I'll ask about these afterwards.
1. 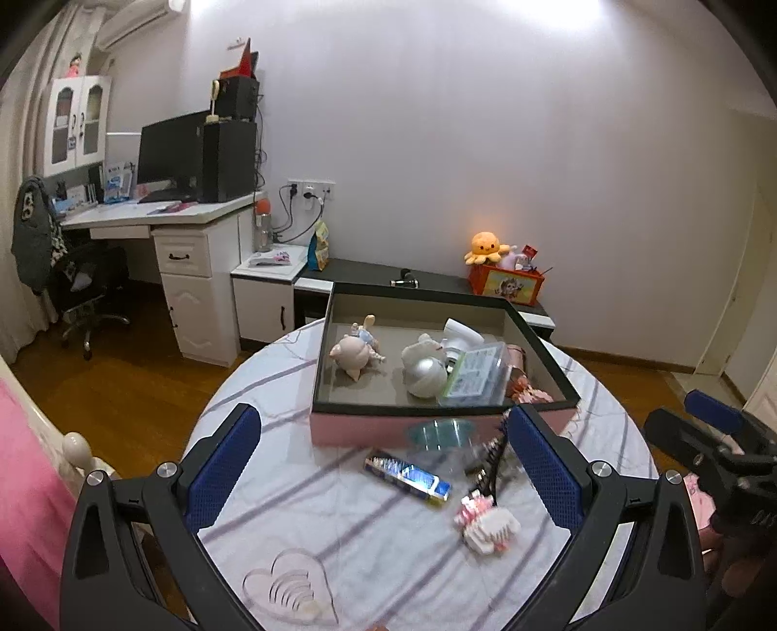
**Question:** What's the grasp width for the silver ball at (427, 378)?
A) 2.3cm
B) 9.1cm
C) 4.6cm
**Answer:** C

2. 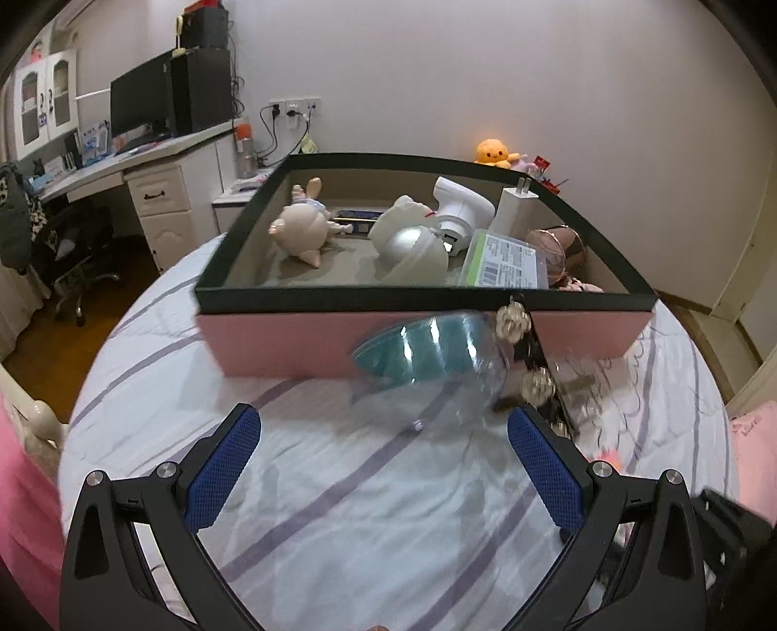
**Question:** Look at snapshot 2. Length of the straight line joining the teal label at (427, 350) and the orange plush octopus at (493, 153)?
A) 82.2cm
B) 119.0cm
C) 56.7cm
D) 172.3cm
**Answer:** B

